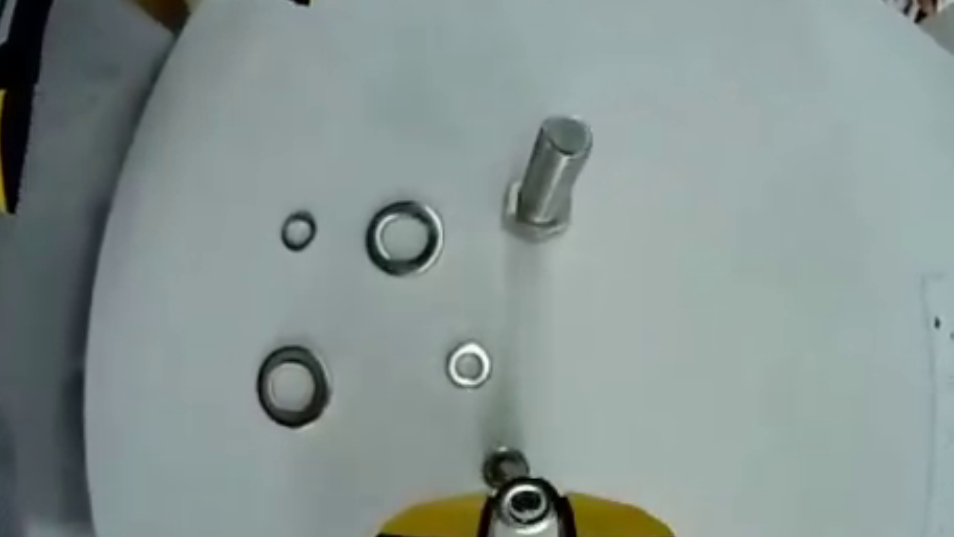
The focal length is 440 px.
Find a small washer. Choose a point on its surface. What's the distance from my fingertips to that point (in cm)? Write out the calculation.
Where the fingertips would meet: pixel (521, 505), depth ≈ 12.5 cm
Small washer: pixel (401, 209), depth ≈ 19.6 cm
Forward = object depth − fingertip depth = 19.6 − 12.5 = 7.1 cm
Right of the fingertips ≈ -5.3 cm
Down from the fingertips ≈ -10.4 cm
Distance = √(forward² + right² + down²) = √(7.1² + (-5.3)² + (-10.4)²) = 13.7 cm
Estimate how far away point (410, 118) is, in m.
0.207
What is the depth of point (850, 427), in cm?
20.2
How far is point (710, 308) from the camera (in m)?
0.204
